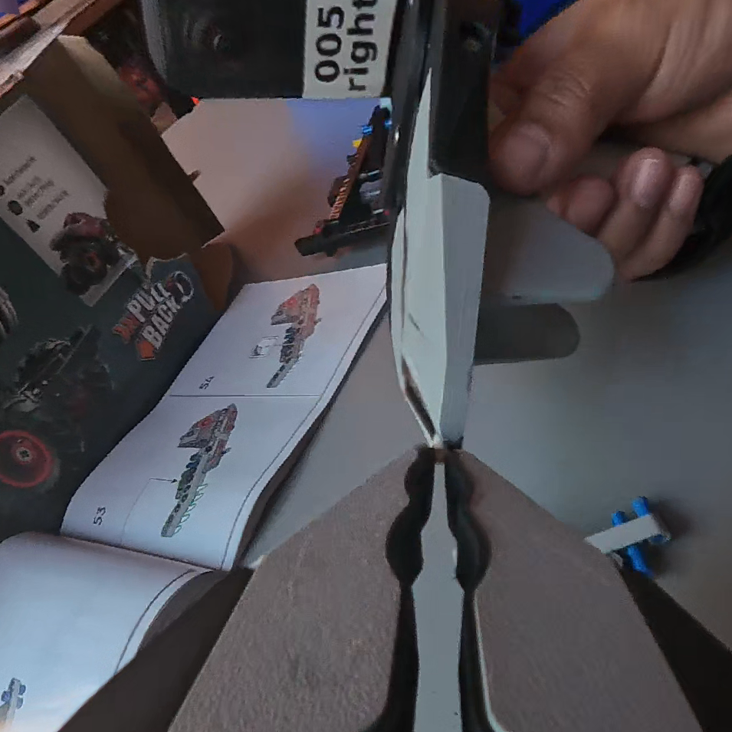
which is nearer, point (126, 579) or point (670, 526) point (670, 526)
Which one is closer up, point (19, 627) or point (563, 75)? point (563, 75)
From this vantage point, how far off is point (200, 57)? 23.5 centimetres
Does point (314, 410) lie beyond 70 centimetres of the camera? no
What's the range from the camera to point (291, 14)? 23.3 centimetres
Based on this photo, what's the distance between point (126, 579) and point (563, 75)? 23.0 centimetres
